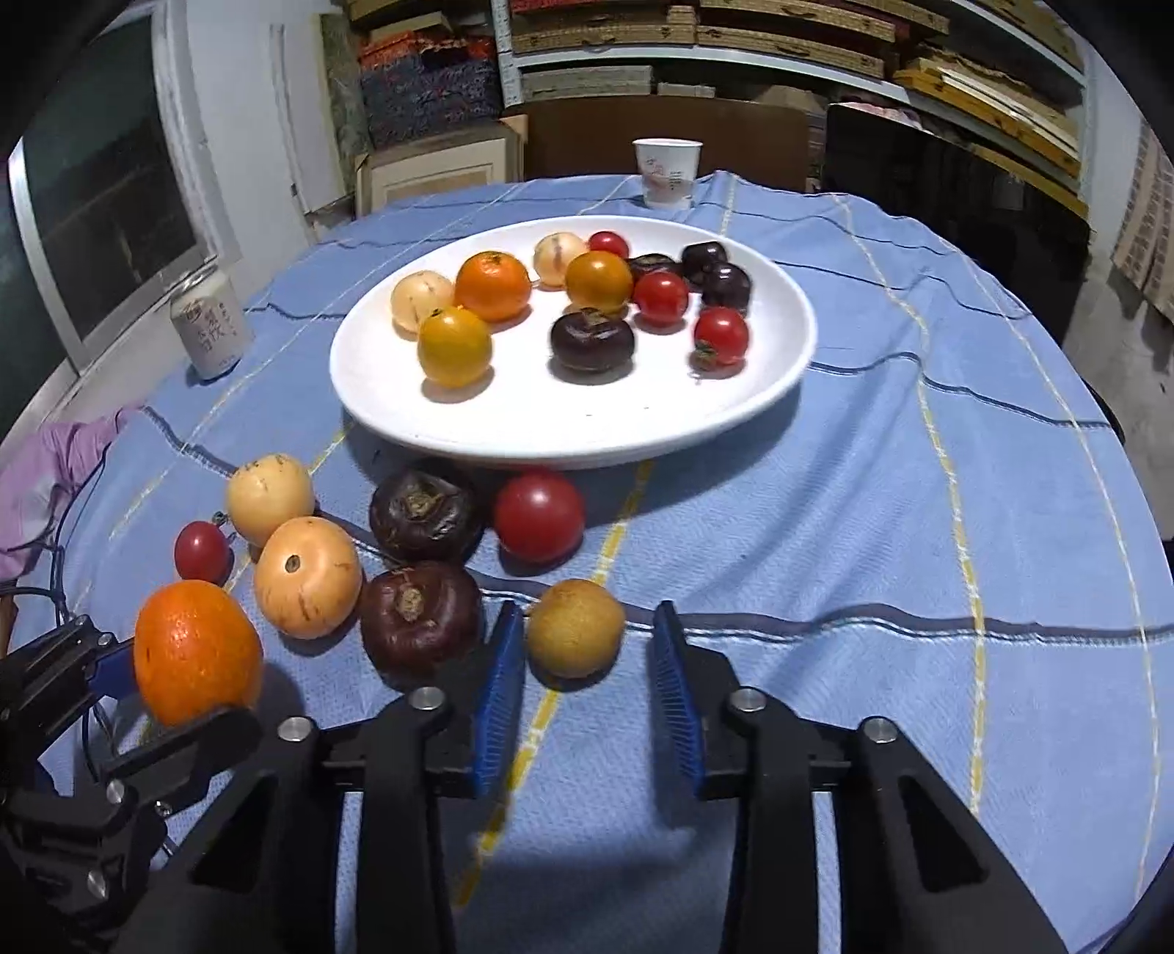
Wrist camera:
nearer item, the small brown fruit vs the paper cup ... small brown fruit
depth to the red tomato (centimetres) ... 14.4
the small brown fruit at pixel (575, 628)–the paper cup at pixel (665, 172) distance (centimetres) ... 48.3
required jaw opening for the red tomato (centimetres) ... 3.1
